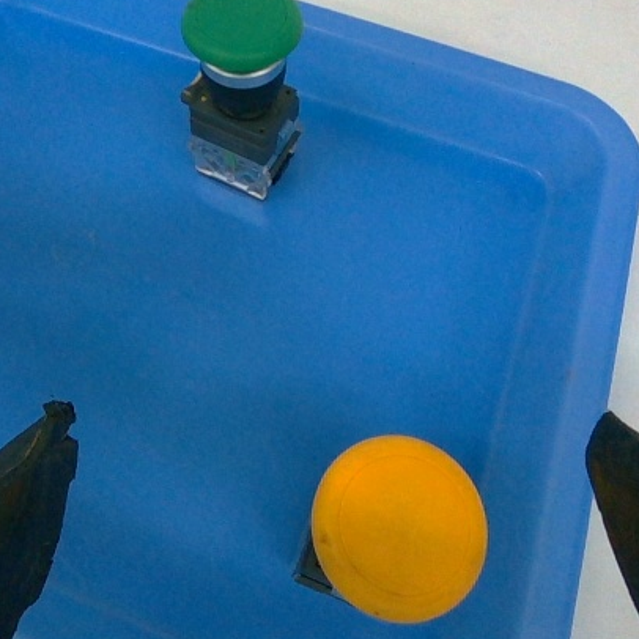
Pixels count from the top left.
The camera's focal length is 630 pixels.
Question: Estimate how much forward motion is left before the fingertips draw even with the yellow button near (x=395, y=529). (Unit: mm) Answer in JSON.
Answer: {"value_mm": 19}

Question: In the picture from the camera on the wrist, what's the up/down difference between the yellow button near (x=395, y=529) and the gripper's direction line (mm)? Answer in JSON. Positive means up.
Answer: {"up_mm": -46}

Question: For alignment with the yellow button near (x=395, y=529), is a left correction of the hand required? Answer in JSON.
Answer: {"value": false}

